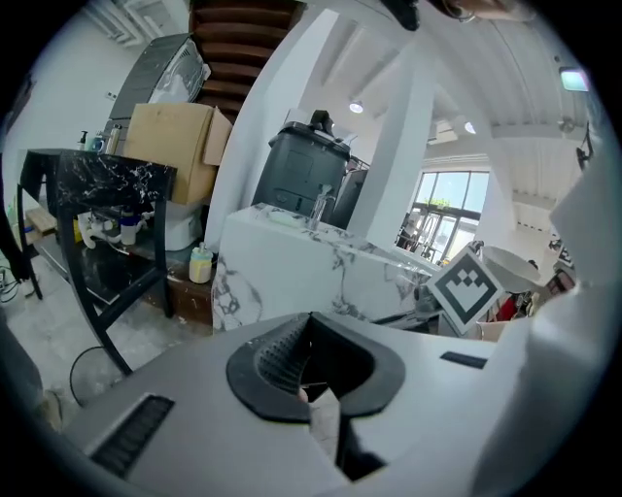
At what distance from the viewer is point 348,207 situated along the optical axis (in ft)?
4.11

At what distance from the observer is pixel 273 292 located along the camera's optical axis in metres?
0.22

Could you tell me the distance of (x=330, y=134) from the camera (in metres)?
0.89

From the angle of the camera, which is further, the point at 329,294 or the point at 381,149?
the point at 381,149

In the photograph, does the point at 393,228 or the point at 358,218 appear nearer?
the point at 393,228

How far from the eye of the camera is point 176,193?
518 millimetres

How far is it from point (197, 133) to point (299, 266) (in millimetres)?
725

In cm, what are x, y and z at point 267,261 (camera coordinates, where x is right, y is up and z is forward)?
(-5.9, -2.3, 20.2)

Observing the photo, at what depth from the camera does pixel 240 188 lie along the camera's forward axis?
2.978 feet

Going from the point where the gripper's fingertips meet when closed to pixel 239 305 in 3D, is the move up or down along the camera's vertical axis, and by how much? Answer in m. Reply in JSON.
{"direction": "down", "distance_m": 0.044}

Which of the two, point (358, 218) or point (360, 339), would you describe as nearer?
point (360, 339)

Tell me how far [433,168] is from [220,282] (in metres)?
8.14

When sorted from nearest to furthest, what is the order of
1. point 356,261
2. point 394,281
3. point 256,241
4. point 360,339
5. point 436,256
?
point 360,339
point 256,241
point 356,261
point 394,281
point 436,256

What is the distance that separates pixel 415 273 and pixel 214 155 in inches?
35.89

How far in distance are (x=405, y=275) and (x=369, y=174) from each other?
784 mm

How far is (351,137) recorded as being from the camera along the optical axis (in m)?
4.71

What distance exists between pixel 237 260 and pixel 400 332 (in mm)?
199

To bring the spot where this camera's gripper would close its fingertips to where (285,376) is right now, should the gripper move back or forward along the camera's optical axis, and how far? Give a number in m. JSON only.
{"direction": "back", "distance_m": 0.037}

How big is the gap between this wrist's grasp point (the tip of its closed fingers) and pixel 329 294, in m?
0.14

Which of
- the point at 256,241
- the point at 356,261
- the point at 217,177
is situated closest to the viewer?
the point at 256,241

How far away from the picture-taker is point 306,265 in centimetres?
21.5

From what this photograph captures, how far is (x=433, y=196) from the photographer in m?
5.04

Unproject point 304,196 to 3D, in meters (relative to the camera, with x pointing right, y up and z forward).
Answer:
(-0.030, 0.311, 0.908)

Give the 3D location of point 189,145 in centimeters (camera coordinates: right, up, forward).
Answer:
(-52.0, 43.4, 45.1)

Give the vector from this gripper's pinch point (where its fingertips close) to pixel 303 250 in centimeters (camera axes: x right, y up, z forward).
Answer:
(-1.6, 4.5, 9.7)

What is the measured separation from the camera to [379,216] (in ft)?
2.36

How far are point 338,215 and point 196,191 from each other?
1.12 meters
